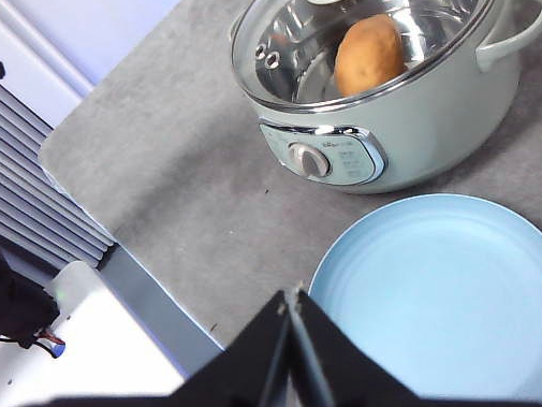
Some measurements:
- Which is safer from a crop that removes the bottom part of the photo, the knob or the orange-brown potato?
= the orange-brown potato
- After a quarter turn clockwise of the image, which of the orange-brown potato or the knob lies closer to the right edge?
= the orange-brown potato
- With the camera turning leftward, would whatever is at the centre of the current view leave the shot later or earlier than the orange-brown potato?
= later
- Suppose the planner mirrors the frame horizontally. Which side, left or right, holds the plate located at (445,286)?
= left
